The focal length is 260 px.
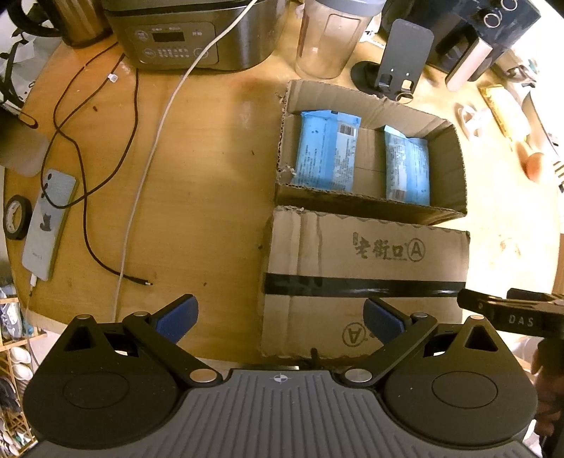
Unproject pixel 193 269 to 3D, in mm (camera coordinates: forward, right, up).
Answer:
(297, -101, -35)

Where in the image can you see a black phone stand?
(398, 59)

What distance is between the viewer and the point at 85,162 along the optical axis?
291mm

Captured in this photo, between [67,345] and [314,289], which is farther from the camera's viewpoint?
[314,289]

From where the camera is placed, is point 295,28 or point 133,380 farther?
point 295,28

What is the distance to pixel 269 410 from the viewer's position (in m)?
0.048

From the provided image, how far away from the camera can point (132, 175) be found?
0.976 feet

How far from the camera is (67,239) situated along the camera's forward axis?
28.0 centimetres

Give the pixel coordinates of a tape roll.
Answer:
[15,217]

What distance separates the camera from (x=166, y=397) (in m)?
0.049

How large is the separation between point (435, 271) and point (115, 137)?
0.436 metres

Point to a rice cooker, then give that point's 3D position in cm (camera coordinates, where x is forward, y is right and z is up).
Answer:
[190,31], at (20.6, -9.6, 22.5)

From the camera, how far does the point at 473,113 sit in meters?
0.359

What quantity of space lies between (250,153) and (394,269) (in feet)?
0.710

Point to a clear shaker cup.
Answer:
(331, 38)

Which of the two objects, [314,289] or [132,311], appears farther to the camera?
[132,311]

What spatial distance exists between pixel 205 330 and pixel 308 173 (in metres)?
0.221

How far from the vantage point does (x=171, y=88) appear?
314 mm

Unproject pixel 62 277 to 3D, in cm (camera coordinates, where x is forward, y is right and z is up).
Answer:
(27.4, -30.6, -5.3)

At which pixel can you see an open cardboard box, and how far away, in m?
[454,165], 0.278 m

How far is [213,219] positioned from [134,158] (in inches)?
5.60

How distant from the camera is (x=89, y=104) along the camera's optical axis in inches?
11.73
